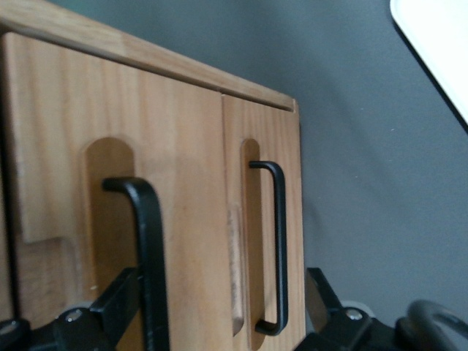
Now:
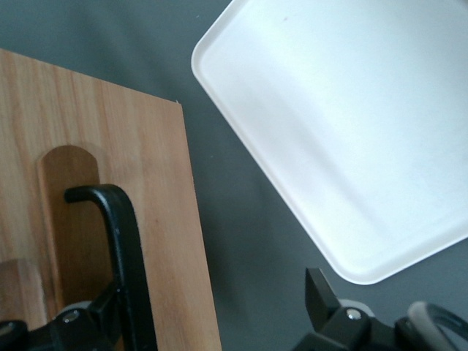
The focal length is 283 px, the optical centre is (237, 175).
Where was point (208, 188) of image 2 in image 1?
[384, 168]
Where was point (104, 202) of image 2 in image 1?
moved
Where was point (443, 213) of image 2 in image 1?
out of view
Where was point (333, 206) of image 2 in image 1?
out of view
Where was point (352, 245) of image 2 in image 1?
out of view
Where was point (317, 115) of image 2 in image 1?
out of view
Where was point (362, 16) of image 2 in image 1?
out of view
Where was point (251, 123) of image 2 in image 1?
out of view
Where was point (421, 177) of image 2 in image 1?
out of view
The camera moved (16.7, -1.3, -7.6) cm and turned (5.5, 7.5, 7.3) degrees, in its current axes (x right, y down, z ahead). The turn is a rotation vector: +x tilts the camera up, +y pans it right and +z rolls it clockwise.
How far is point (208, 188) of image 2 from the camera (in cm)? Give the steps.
Match in image 1: (384, 168)
Lens distortion: small
With the camera's turn undone = (384, 168) rotated by (-5.5, -7.5, -7.3) degrees = (339, 179)
Shift in x = 339 - 208 = 131 px
Pixels from centre = 339 - 237 = 102 px
Depth = (focal length * move right - pixels from centre * move ahead) / shift = (283 * 16.7 - 102 * (-7.6)) / 131 = (4726.1 - (-775.2)) / 131 = 5501.3 / 131 = 42.0 cm
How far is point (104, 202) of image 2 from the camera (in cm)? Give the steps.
Match in image 1: it moved, so can't triangulate
Depth: about 12.4 cm
